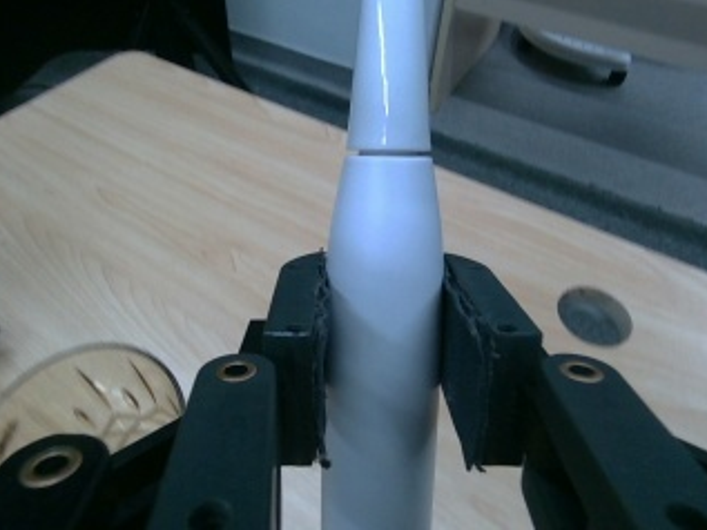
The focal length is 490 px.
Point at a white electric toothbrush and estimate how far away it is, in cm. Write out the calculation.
Pixel: (384, 243)
Endpoints: (328, 261), (442, 264)
Apparent size = √((442 − 328)² + (264 − 261)²) = 114 px
Physical size ≈ 2.2 cm
Depth = focal length × physical size / apparent size = 490 × 2.2 / 114 = 9.5 cm
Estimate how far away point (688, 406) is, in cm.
29.3
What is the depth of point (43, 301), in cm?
33.7
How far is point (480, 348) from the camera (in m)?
0.076
